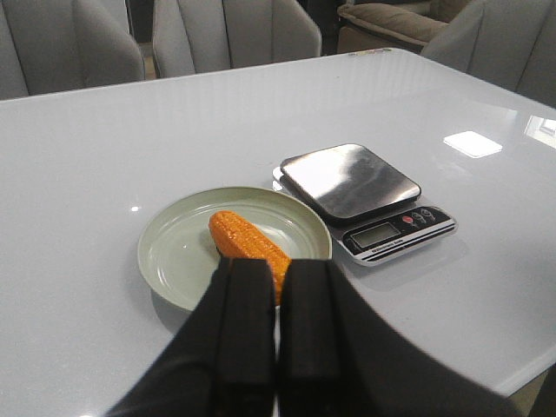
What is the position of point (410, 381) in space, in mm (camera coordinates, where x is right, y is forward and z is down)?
(20, 66, 30)

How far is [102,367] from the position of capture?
35.5 cm

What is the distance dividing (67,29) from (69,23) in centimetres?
1.4

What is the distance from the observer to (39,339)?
373mm

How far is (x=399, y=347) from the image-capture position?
2.98 inches

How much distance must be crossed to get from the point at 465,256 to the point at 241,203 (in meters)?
0.265

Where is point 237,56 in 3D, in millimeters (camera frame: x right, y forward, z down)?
(-121, 1254, -388)

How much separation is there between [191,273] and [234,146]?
289 mm

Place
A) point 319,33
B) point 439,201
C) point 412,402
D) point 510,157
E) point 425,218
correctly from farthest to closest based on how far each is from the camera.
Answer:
point 319,33 → point 510,157 → point 439,201 → point 425,218 → point 412,402

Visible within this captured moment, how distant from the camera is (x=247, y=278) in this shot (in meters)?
0.102

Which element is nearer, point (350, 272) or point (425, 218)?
point (350, 272)

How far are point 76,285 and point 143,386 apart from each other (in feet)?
1.326

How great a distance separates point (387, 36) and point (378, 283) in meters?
1.523

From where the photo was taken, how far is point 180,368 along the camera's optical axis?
7.2 centimetres

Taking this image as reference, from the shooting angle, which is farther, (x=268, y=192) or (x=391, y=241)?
(x=268, y=192)

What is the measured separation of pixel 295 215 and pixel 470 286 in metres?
0.199

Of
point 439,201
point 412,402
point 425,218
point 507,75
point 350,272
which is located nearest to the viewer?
point 412,402

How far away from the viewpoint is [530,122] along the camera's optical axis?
0.789 metres

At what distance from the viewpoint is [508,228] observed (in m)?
0.527

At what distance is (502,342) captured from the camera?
1.282 feet

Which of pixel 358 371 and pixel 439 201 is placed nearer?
pixel 358 371

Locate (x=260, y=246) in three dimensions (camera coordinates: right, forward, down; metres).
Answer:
(-0.018, 0.412, 0.055)

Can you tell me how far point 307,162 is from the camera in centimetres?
56.3
